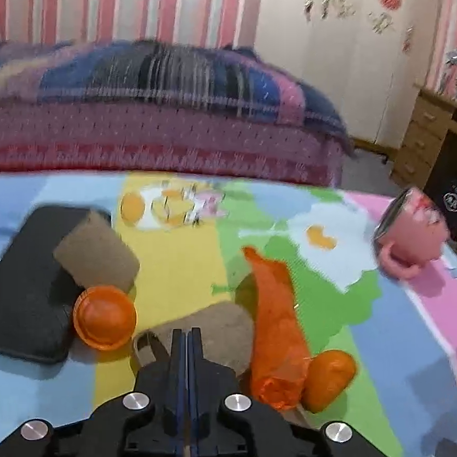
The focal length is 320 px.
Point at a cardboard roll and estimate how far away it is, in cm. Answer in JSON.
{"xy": [97, 256], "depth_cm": 20.9}
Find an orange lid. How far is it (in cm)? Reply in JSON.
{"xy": [105, 317], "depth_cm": 19.6}
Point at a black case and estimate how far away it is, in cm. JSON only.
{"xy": [24, 293], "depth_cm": 20.6}
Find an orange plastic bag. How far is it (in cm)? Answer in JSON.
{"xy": [277, 335], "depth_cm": 17.2}
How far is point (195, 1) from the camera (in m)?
2.096
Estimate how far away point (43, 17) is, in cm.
206.4
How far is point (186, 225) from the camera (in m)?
0.302
